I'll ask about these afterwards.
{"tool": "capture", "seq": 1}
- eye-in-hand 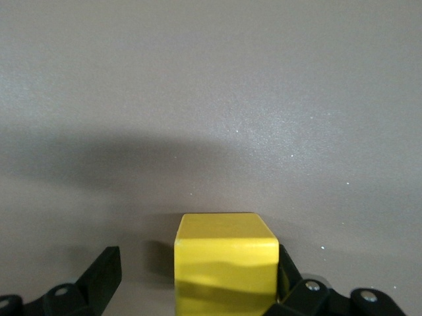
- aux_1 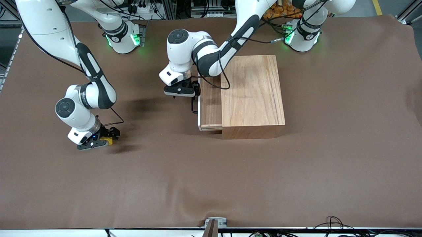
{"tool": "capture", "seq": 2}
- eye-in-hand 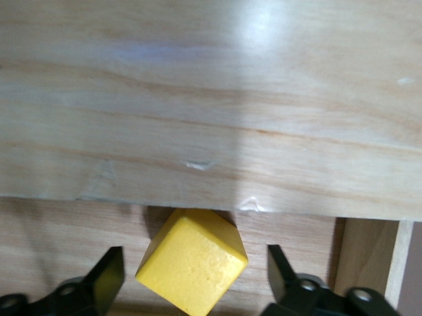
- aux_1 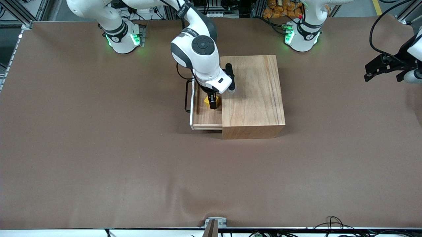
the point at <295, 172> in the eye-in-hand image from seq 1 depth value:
17 cm
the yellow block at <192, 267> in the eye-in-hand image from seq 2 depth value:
15 cm
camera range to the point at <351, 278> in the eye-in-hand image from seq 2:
19 cm
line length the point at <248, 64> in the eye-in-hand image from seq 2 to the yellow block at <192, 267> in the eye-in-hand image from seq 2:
12 cm
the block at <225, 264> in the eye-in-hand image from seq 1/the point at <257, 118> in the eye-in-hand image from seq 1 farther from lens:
the point at <257, 118> in the eye-in-hand image from seq 1
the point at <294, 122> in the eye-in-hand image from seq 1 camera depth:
17 cm
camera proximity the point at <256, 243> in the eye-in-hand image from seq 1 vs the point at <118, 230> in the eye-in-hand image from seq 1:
the point at <256, 243> in the eye-in-hand image from seq 1
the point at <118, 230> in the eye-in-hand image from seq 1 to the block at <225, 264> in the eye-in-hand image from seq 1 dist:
8 cm
